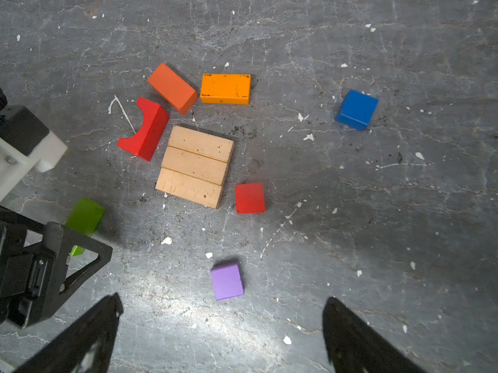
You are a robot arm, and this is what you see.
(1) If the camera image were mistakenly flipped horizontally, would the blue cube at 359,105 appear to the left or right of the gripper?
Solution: Left
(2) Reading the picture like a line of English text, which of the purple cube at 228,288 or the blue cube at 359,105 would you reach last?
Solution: The blue cube
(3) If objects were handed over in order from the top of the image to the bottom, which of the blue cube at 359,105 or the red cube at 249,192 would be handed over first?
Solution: The blue cube
